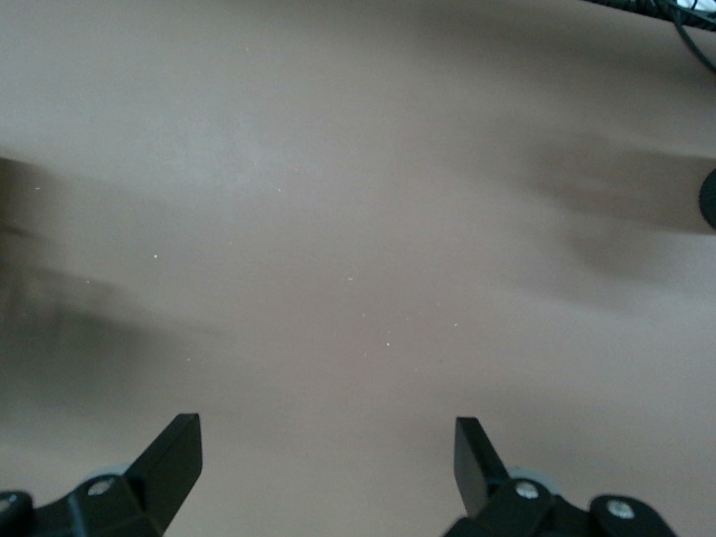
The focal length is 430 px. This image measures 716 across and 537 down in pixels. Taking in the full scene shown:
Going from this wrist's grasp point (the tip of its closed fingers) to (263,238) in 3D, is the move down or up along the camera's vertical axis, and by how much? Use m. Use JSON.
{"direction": "up", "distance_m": 0.102}

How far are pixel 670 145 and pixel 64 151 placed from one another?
0.805 metres

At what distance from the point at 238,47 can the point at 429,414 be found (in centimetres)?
55.1

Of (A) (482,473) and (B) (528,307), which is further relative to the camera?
(B) (528,307)

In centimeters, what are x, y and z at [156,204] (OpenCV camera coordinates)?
(-27.8, -9.0, 58.5)

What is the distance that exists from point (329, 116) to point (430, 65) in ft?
0.481

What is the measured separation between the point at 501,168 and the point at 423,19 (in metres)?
0.218

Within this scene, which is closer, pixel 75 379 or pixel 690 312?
pixel 690 312

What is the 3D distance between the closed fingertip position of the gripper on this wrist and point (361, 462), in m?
0.470

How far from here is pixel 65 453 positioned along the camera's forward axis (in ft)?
1.993

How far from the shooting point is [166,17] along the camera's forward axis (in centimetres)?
57.3

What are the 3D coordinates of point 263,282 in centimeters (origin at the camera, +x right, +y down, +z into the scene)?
(-13.1, 1.6, 58.3)

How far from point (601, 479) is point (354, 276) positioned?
1.404 ft

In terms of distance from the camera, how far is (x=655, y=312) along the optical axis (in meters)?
0.561

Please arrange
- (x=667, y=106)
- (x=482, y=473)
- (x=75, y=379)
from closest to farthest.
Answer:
1. (x=482, y=473)
2. (x=667, y=106)
3. (x=75, y=379)

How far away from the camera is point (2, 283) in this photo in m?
0.600

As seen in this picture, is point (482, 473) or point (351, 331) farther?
point (351, 331)

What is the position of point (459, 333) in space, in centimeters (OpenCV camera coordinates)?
(13.0, 8.4, 57.4)

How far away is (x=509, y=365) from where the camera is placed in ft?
1.879

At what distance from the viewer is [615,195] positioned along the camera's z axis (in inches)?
21.90

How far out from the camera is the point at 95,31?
0.578m

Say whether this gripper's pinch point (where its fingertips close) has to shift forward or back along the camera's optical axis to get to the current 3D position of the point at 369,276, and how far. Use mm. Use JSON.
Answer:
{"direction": "forward", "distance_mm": 412}

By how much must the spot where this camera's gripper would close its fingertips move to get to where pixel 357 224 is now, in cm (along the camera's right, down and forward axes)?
(0.6, -12.0, 41.0)

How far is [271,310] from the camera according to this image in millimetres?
584

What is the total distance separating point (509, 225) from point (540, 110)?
0.504 feet

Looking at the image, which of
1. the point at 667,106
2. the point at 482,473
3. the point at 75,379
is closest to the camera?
the point at 482,473

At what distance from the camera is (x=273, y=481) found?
595 mm
